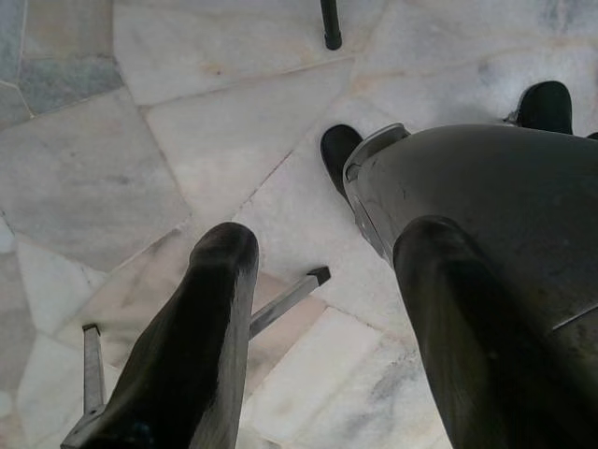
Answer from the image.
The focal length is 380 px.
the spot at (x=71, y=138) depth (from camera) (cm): 58.7
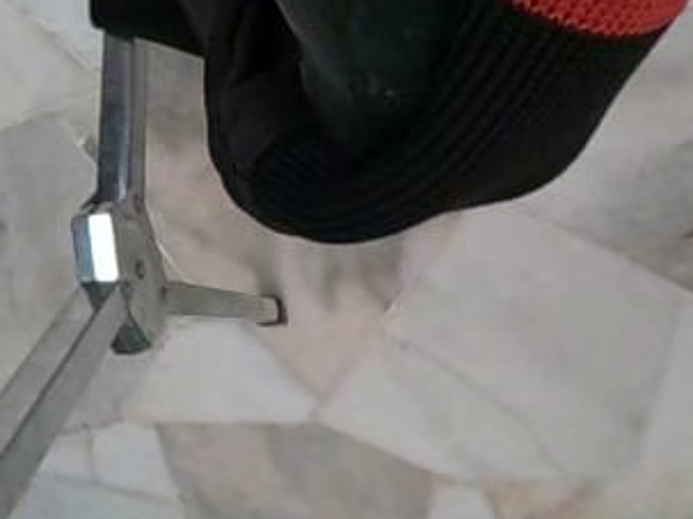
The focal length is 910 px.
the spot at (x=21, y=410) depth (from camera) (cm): 33.5
